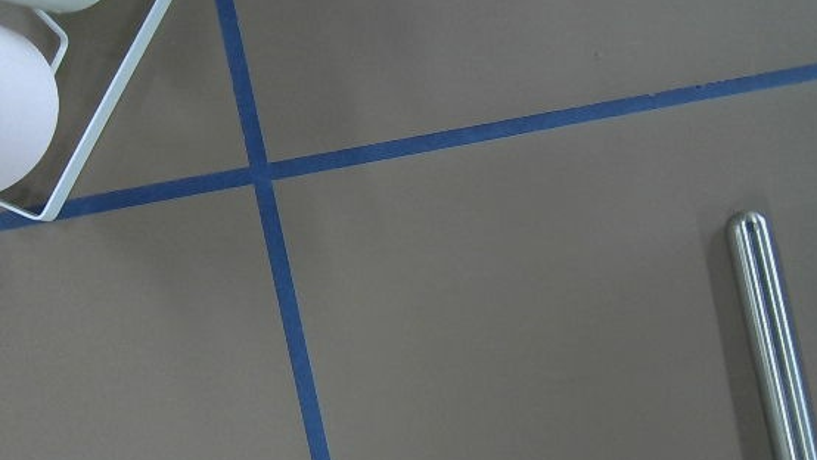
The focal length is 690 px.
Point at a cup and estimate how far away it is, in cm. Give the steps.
Pixel: (27, 75)
Opposite edges: (30, 42), (30, 170)
Span in the image = 170 - 42 = 128 px
Actual span ~ 5.3 cm
Depth = focal length * actual span / span in the image = 690 * 5.3 / 128 = 28.6 cm
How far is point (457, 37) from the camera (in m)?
0.40
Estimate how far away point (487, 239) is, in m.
0.40
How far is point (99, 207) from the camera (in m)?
0.37
